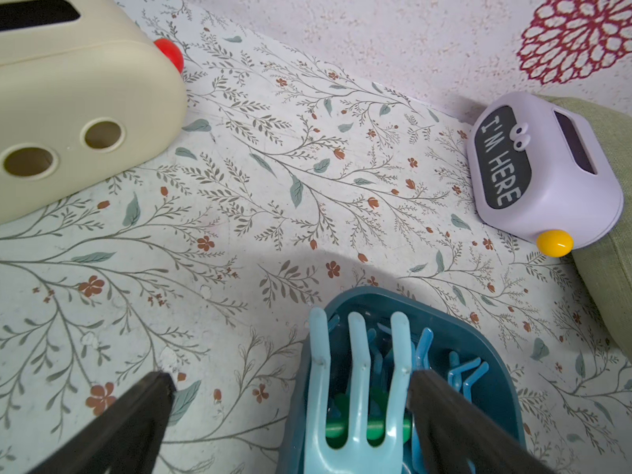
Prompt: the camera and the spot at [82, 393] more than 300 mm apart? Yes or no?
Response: No.

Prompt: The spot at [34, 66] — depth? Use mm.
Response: 138

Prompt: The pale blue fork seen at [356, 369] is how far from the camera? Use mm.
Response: 158

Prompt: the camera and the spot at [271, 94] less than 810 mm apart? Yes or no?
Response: Yes.

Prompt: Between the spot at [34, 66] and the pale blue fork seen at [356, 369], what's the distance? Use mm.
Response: 246

